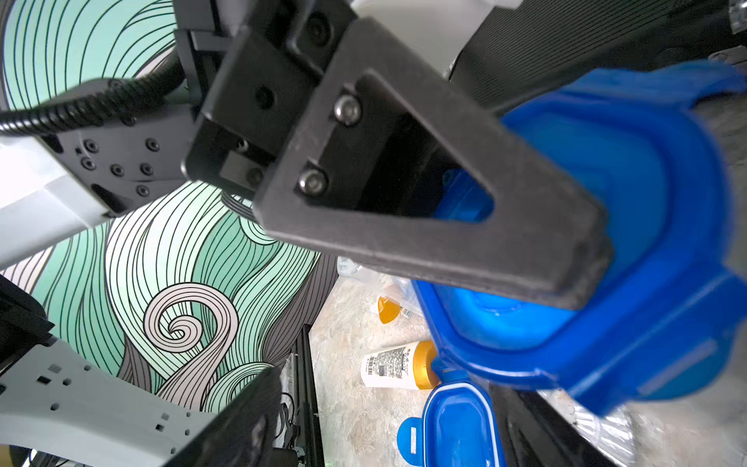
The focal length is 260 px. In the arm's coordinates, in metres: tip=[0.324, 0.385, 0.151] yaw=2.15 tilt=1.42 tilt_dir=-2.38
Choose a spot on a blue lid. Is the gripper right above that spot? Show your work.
Blue lid: pixel (449, 438)
Spot straight below the gripper: (576, 451)
Error right in the image ≈ -0.092 m
Error up in the image ≈ 0.023 m
Image right, in the arm's axes = (cos(yaw), sin(yaw)) = (cos(2.15), sin(2.15)) = (-0.547, 0.837)
Image up, in the arm's axes = (-sin(yaw), cos(yaw)) = (-0.837, -0.547)
Move = error right · image right + error up · image up = -0.092 · (-0.547, 0.837) + 0.023 · (-0.837, -0.547) = (0.031, -0.090) m
Target = tip + move = (0.324, 0.385) + (0.031, -0.090) = (0.355, 0.295) m
Distance to move = √(0.031² + (-0.090)²) = 0.095 m
Lined up (within 0.02 m)? 0.095 ≥ 0.02, so no
